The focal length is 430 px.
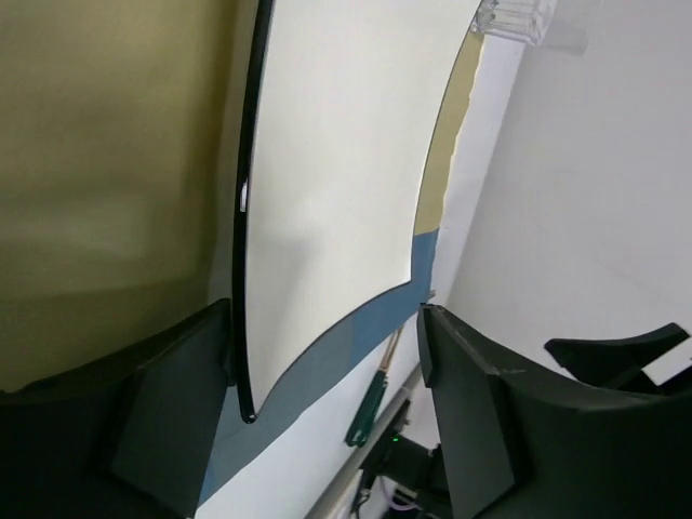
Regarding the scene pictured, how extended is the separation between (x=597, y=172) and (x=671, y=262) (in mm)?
179

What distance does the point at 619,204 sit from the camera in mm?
667

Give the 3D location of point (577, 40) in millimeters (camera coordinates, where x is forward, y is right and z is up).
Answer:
(308, 170, 164)

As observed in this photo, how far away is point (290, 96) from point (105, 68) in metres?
0.062

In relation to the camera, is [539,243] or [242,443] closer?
[242,443]

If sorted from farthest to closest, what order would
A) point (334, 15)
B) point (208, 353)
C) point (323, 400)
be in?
point (323, 400) > point (334, 15) > point (208, 353)

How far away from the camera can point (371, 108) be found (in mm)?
210

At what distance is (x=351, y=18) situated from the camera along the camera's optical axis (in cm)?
16.9

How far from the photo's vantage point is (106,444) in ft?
0.232

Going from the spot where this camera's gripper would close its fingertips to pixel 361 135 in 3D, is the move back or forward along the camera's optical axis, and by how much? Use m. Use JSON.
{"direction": "forward", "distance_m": 0.059}

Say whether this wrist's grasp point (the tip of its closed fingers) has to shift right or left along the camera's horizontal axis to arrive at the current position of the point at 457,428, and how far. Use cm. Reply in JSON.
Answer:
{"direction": "right", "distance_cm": 3.4}

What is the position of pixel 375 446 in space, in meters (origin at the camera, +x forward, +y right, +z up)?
(0.557, 0.039, -0.240)

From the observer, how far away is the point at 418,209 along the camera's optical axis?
0.373 m

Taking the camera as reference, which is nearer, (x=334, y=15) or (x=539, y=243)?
(x=334, y=15)

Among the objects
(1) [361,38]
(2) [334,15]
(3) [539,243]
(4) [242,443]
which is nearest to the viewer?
(2) [334,15]

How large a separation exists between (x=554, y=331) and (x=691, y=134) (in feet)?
1.194

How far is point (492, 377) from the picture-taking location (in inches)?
3.23

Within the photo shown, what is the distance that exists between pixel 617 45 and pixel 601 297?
15.37 inches

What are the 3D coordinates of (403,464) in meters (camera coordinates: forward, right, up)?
(0.593, 0.081, -0.282)

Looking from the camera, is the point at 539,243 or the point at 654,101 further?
the point at 539,243

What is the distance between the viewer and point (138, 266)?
123 mm

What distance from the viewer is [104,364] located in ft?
0.291

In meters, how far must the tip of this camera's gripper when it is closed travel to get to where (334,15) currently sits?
0.109

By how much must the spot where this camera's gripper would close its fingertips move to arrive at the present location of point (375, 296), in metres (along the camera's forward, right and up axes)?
(0.156, 0.027, -0.007)

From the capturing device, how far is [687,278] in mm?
648

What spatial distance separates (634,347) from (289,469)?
1.070ft

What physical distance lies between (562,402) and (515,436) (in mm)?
12
